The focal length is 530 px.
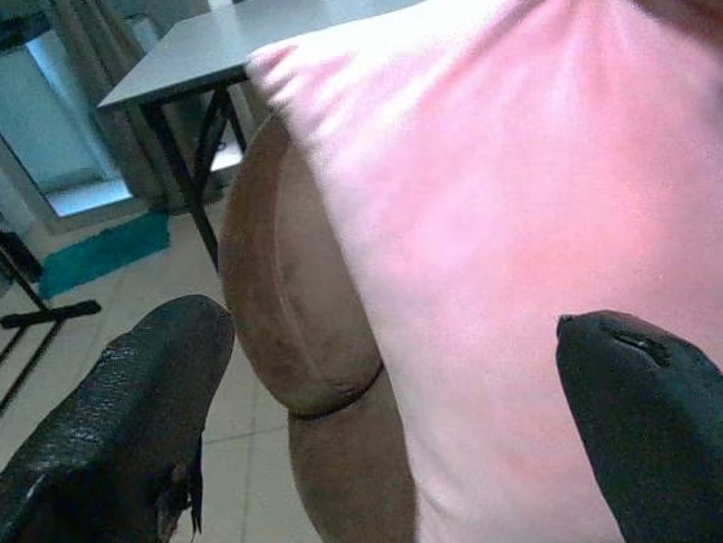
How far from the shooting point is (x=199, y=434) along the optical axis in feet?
0.268

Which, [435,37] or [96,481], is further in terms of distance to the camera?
[435,37]

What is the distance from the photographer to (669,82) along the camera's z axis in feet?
0.840

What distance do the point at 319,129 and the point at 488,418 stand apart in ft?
0.628

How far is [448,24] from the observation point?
0.881 ft

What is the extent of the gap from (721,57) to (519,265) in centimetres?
13.0

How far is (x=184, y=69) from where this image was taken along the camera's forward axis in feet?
2.986

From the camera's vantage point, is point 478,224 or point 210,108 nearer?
point 478,224

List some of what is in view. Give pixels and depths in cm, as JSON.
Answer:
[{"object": "pillow", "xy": [535, 233], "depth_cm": 27.6}]

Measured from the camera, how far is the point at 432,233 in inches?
11.42

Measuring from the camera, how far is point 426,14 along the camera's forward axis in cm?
27.6

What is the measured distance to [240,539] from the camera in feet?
3.273

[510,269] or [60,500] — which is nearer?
[60,500]

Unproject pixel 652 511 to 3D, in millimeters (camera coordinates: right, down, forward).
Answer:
(40, 33, 73)

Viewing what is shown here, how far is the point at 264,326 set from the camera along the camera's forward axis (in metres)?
0.604

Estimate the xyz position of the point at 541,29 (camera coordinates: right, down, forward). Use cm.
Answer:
(8.8, -11.8, 26.3)

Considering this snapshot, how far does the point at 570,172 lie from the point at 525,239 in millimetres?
40

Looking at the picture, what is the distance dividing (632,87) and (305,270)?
41.9cm
